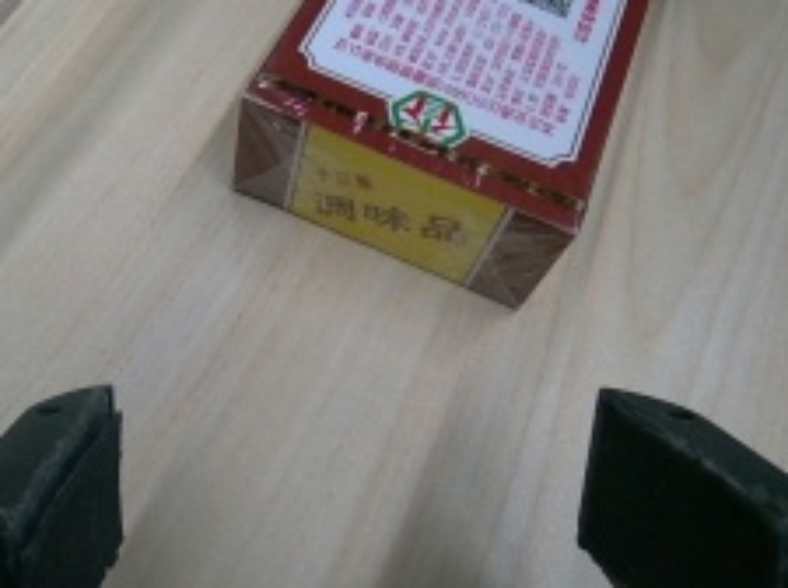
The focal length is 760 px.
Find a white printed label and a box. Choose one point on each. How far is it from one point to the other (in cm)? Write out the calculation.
White printed label: at (485, 40), depth ≈ 13.7 cm
Box: at (429, 103), depth ≈ 12.9 cm
Offset across the image ≈ 1.8 cm
Depth offset = 13.7 - 12.9 = 0.8 cm
Total distance = √(offset across the image² + depth offset²) = √(1.8² + 0.8²) = 2.0 cm
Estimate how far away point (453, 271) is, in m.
0.14
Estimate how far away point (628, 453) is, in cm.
8.9
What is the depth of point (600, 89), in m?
0.14
